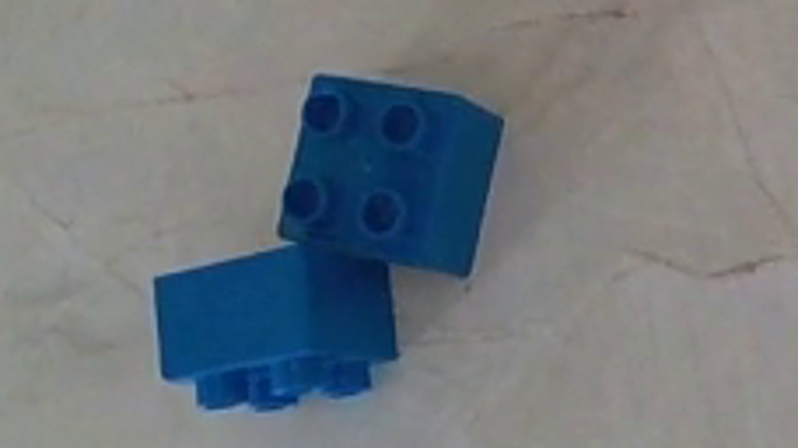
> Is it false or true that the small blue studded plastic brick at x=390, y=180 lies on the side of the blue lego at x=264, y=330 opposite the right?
false
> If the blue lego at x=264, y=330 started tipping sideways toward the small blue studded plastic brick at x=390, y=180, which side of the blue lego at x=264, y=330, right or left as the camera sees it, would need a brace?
right
